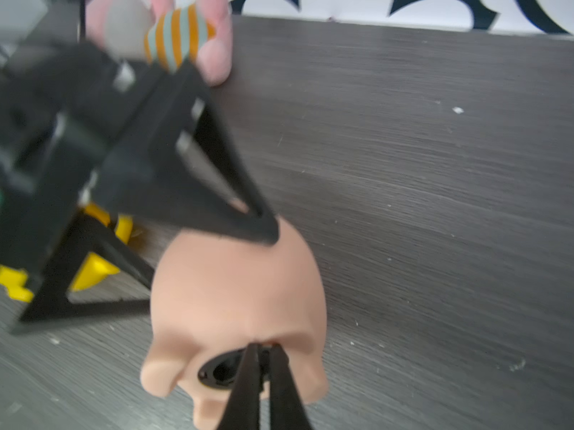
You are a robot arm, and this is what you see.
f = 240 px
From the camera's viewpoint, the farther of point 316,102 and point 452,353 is point 316,102.
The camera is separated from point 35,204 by 2 inches.
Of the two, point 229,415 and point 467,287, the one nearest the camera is point 229,415.
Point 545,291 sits 8 inches from the camera.
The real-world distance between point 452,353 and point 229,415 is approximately 7 inches.
